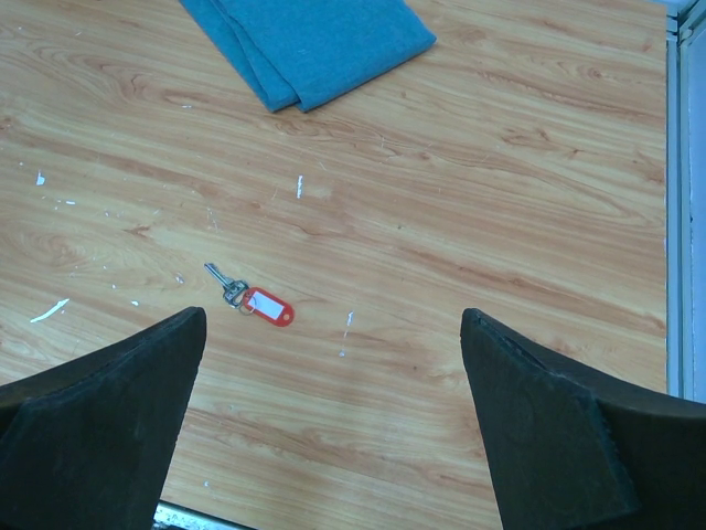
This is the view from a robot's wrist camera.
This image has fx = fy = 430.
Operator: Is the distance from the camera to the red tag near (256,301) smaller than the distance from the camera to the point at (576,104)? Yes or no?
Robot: Yes
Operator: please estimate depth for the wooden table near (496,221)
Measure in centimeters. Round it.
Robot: 43 cm
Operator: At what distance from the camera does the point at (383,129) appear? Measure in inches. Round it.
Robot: 18 in
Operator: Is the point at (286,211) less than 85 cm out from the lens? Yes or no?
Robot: Yes
